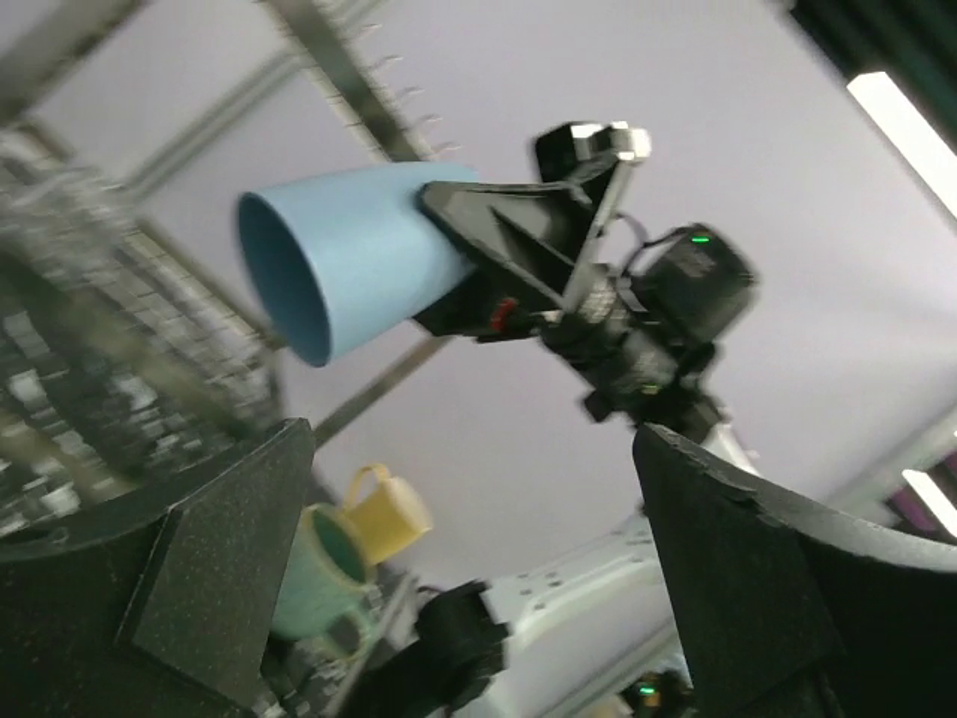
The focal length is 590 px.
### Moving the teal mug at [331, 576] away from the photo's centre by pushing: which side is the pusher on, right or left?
right

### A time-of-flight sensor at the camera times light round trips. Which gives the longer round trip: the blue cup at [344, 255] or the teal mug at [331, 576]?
the teal mug

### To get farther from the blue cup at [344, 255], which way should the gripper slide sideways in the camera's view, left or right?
right

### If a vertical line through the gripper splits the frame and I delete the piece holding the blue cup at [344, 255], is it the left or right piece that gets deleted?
left

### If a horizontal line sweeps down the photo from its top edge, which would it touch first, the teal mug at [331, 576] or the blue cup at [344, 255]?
the blue cup

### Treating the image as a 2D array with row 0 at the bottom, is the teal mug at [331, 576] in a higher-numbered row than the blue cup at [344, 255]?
no

